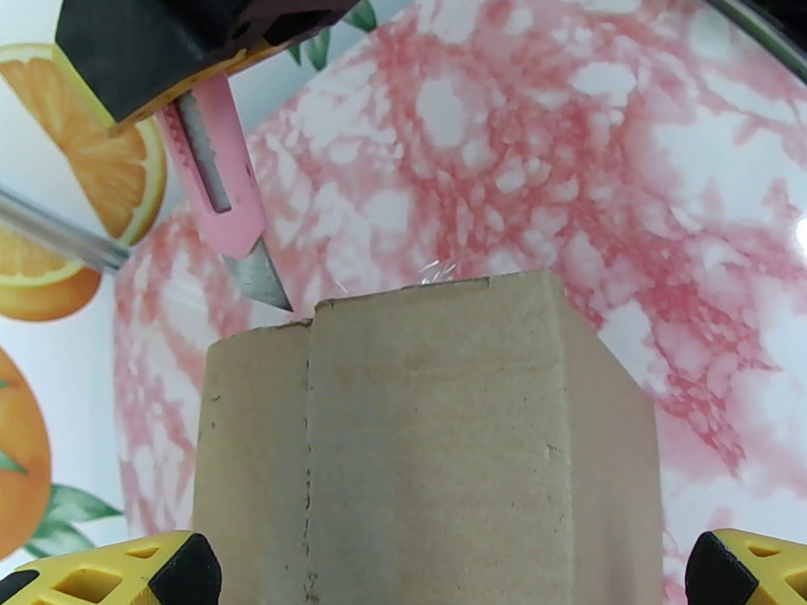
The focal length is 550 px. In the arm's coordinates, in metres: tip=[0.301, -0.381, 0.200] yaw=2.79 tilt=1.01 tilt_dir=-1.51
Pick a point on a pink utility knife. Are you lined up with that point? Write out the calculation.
Pink utility knife: pixel (214, 186)
Going straight down, the gripper lands at: (633, 525)
Offset right in the image ≈ -0.069 m
Offset up in the image ≈ 0.100 m
Image right, in the arm's axes = (cos(yaw), sin(yaw)) = (cos(2.79), sin(2.79)) = (-0.939, 0.344)
Image up, in the arm's axes = (-sin(yaw), cos(yaw)) = (-0.344, -0.939)
Move = offset right × image right + offset up × image up = -0.069 × (-0.939, 0.344) + 0.100 × (-0.344, -0.939) = (0.030, -0.118) m
Target = tip + move = (0.301, -0.381) + (0.030, -0.118) = (0.331, -0.499) m
Distance to move = √(0.030² + (-0.118)²) = 0.122 m
Lined up (within 0.02 m)? 0.122 ≥ 0.02, so no
